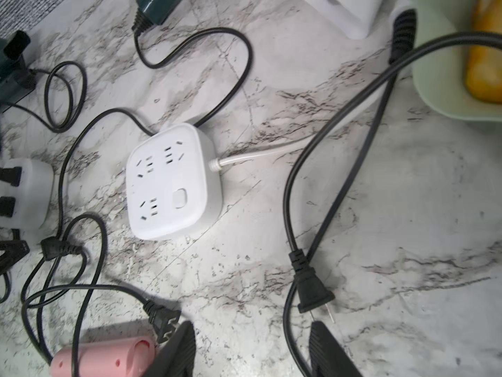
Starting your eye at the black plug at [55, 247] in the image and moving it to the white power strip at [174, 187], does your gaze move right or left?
Right

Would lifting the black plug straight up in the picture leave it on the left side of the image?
Yes

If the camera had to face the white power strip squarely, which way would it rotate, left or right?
Left

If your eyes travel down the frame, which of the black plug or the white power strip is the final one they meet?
The black plug

